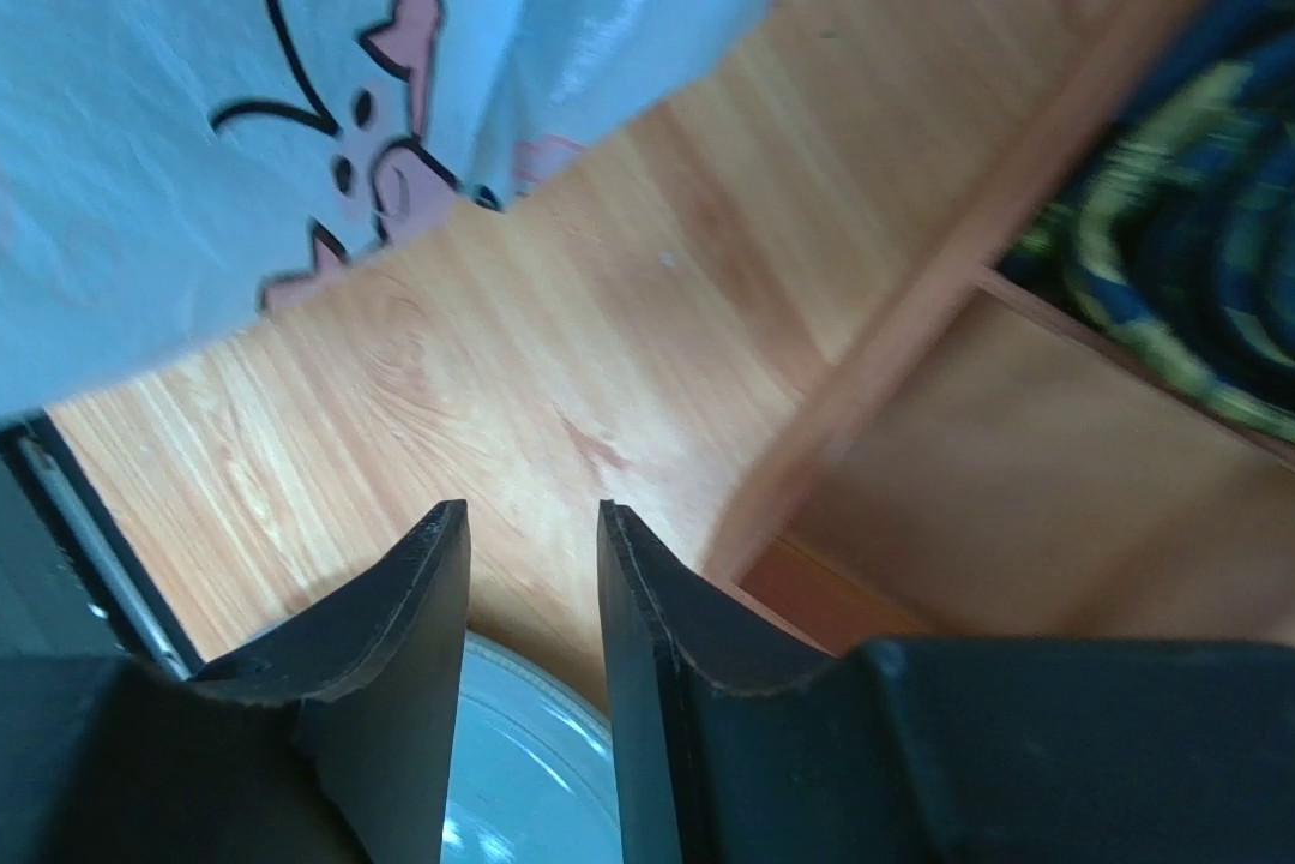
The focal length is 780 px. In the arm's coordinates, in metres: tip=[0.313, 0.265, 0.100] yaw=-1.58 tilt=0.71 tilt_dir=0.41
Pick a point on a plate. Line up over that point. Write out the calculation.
Plate: pixel (529, 781)
Going straight down, the gripper lands at: (628, 423)
Gap right in the picture: about -0.031 m
Gap up in the picture: about -0.128 m
Picture right, in the arm's axes = (cos(yaw), sin(yaw)) = (cos(-1.58), sin(-1.58)) = (-0.009, -1.000)
Picture up, in the arm's axes = (-sin(yaw), cos(yaw)) = (1.000, -0.009)
Move = gap right * picture right + gap up * picture up = -0.031 * (-0.009, -1.000) + (-0.128) * (1.000, -0.009) = (-0.128, 0.032) m
Goal = tip + move = (0.313, 0.265) + (-0.128, 0.032) = (0.185, 0.297) m
Length of the move = sqrt((-0.128)^2 + 0.032^2) = 0.132 m
Lined up to begin with (within 0.02 m)? 0.132 >= 0.02, so no
